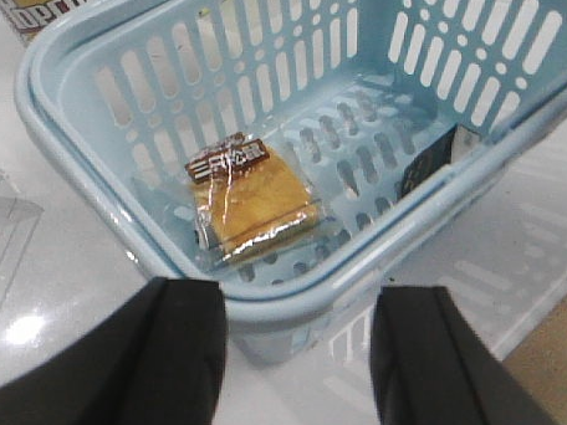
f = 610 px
camera to pixel (497, 36) distance pls
I need it in millimetres. Return JSON.
Answer:
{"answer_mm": 426}
camera to pixel (536, 123) distance pls
I need it in millimetres. Return JSON.
Answer:
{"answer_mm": 298}
camera to pixel (65, 20) distance pls
I need it in millimetres. Return JSON.
Answer:
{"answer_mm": 344}
camera to pixel (428, 246) distance pls
I need it in millimetres. Return JSON.
Answer:
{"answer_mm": 475}
camera to pixel (194, 22) distance pls
I need it in millimetres. Return JSON.
Answer:
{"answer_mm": 394}
